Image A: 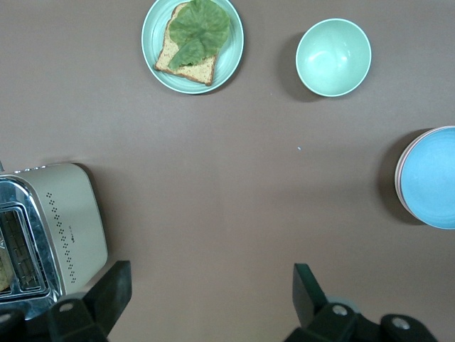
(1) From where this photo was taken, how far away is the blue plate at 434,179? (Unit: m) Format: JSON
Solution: {"answer_m": 0.552}
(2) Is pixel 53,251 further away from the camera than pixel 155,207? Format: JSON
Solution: {"answer": false}
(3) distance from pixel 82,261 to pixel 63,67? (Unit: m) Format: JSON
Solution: {"answer_m": 0.398}
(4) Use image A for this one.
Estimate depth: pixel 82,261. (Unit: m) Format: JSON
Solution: {"answer_m": 0.520}
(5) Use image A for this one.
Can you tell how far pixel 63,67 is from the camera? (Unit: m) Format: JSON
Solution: {"answer_m": 0.570}
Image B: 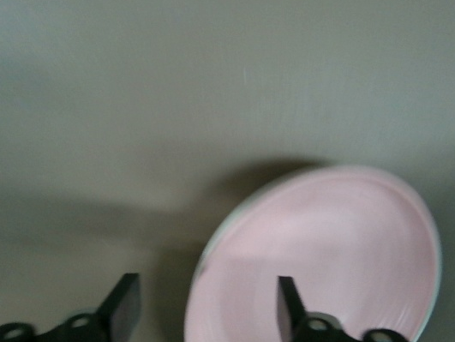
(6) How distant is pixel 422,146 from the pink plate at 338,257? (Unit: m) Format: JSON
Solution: {"answer_m": 0.109}
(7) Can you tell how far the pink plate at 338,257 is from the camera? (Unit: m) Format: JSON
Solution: {"answer_m": 0.237}
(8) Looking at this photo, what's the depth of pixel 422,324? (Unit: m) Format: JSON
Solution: {"answer_m": 0.248}
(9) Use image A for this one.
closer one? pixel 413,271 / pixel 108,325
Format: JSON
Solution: {"answer": "pixel 108,325"}
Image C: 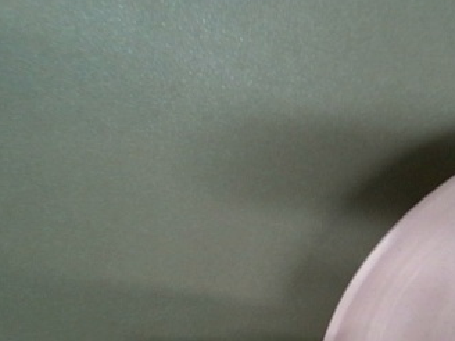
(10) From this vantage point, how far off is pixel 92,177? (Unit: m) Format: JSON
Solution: {"answer_m": 0.199}
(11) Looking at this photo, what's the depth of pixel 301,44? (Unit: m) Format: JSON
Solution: {"answer_m": 0.179}
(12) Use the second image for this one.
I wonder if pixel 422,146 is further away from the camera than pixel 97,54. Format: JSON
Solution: {"answer": true}
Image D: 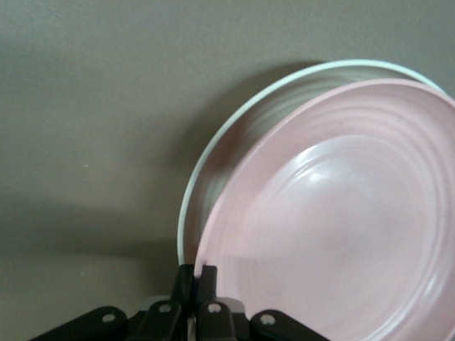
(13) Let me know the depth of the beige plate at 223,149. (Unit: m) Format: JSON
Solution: {"answer_m": 0.185}
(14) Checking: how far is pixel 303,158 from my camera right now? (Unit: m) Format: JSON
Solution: {"answer_m": 0.178}
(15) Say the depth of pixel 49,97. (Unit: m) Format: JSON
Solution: {"answer_m": 0.161}
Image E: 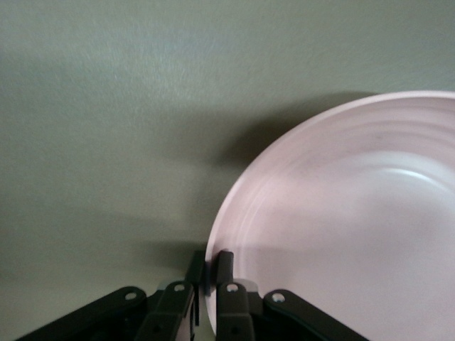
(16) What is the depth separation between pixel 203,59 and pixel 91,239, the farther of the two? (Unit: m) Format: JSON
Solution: {"answer_m": 0.027}
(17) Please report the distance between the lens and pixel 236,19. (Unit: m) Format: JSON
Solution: {"answer_m": 0.137}
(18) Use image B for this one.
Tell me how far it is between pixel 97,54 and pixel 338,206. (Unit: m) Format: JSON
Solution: {"answer_m": 0.181}
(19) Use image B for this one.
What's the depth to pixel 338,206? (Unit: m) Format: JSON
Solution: {"answer_m": 0.226}
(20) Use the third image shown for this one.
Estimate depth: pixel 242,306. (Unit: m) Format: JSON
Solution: {"answer_m": 0.195}
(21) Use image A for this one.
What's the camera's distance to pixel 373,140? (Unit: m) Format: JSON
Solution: {"answer_m": 0.565}
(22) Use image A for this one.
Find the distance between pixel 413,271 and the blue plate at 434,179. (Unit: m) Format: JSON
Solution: {"answer_m": 0.212}
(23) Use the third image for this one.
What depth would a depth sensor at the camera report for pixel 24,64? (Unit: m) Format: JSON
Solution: {"answer_m": 0.199}
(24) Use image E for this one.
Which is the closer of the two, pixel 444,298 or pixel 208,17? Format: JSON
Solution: {"answer": "pixel 208,17"}
